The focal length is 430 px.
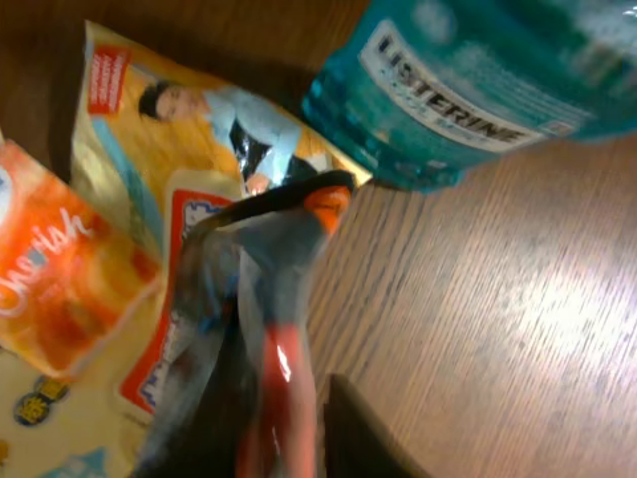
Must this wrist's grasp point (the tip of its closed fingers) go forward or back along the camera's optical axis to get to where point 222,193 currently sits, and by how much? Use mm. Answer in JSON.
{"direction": "forward", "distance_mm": 71}

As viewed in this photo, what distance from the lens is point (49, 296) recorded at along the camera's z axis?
14.2 centimetres

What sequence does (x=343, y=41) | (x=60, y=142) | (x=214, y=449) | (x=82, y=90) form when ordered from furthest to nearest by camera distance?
(x=343, y=41) → (x=60, y=142) → (x=82, y=90) → (x=214, y=449)

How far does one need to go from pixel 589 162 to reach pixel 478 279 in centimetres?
9.0

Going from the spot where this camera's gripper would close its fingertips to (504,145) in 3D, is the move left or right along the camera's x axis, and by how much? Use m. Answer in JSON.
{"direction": "right", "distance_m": 0.067}

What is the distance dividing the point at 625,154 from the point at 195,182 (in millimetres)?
231

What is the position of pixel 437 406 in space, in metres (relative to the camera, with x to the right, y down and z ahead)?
(0.059, 0.085, 0.223)

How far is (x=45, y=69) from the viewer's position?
18.8 cm

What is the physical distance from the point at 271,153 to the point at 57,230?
3.44 inches

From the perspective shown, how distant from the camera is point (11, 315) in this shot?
5.33 inches

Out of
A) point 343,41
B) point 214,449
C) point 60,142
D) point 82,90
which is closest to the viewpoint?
point 214,449

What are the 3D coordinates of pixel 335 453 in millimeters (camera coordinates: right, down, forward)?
(2, 33, 66)

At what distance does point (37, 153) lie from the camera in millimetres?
186

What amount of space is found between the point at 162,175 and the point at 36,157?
0.240ft

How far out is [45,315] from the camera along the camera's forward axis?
0.141 metres

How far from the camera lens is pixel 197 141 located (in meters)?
0.165

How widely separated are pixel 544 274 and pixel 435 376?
0.079 meters

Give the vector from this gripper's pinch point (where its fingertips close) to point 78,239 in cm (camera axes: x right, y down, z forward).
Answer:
(-7.9, -3.4, 5.7)

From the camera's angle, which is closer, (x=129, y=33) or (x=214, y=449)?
(x=214, y=449)

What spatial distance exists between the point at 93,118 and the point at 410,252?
15.7cm

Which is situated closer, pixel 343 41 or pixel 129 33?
pixel 129 33

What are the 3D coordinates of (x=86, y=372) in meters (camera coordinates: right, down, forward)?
(-0.085, 0.049, 0.150)

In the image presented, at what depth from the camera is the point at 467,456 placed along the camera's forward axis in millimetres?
225

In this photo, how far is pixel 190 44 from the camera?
7.97 inches

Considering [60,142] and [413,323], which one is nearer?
[60,142]

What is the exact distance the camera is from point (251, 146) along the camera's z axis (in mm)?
174

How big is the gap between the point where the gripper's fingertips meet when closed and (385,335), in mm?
131
